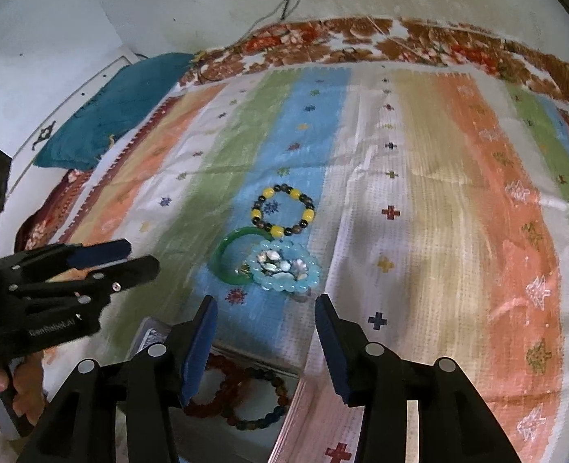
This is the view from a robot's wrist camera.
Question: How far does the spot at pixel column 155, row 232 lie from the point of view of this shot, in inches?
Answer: Around 13.1 in.

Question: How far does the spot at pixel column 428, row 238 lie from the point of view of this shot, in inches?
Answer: Around 8.8 in.

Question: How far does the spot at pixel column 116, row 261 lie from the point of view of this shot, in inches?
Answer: Around 7.1 in.

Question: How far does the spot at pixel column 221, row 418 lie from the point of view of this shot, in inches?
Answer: Around 6.8 in.

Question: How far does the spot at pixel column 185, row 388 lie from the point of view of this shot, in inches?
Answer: Around 2.5 in.

